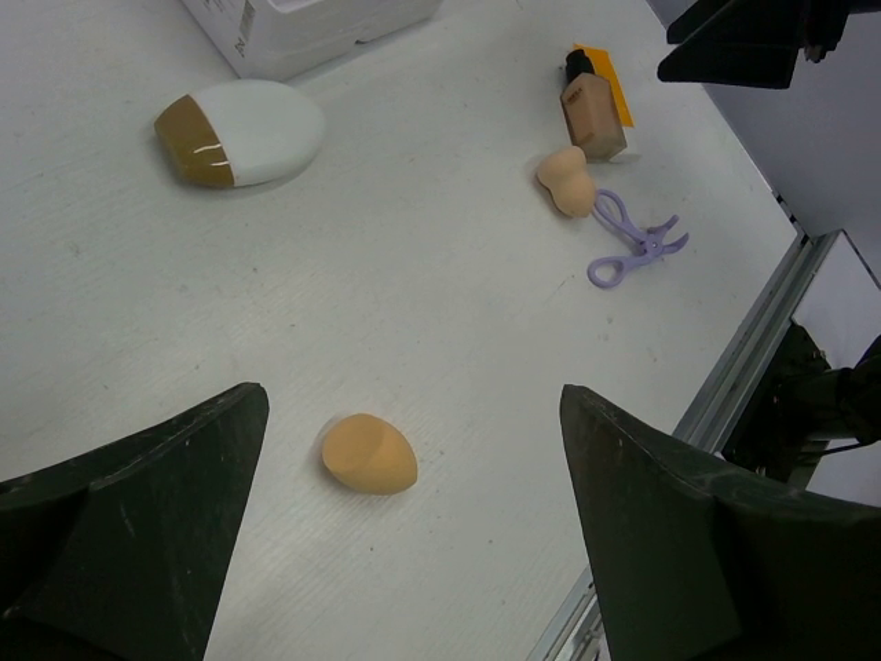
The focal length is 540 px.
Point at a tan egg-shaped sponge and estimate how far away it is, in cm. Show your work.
Pixel: (368, 455)
Edge pixels: (337, 424), (402, 490)
Apparent span = sqrt((402 - 337)**2 + (490 - 424)**2) = 93 px
Physical span ~ 5.1 cm
Depth = focal length * physical span / apparent span = 540 * 5.1 / 93 = 29.6 cm
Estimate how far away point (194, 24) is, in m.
0.331
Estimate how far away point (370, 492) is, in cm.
29.4
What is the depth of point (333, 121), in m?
0.361
